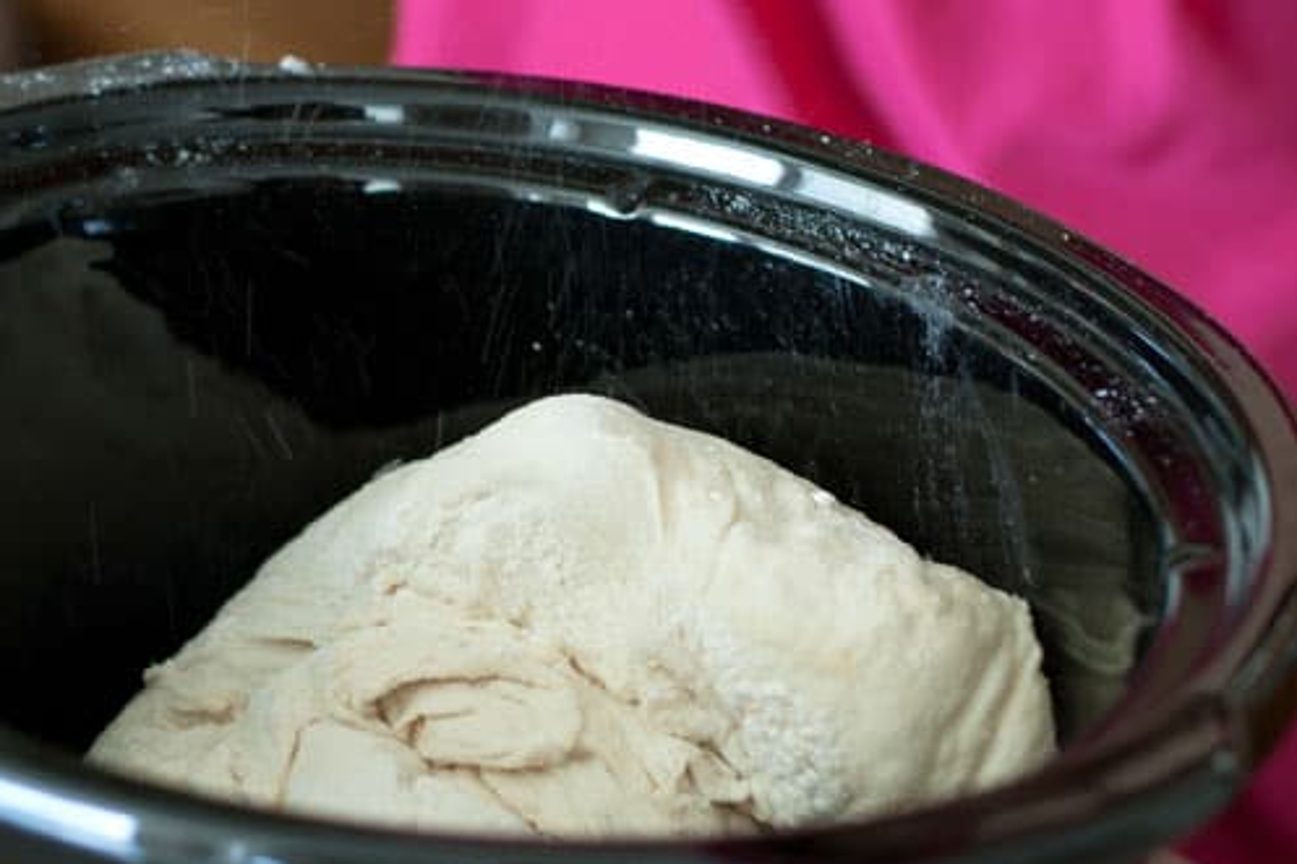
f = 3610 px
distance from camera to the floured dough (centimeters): 72
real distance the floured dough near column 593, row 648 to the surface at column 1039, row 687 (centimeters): 9
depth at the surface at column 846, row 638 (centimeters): 71
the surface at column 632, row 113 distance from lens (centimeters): 77
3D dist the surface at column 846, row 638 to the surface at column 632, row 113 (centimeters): 13
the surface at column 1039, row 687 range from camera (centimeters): 70
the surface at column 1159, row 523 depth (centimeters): 67
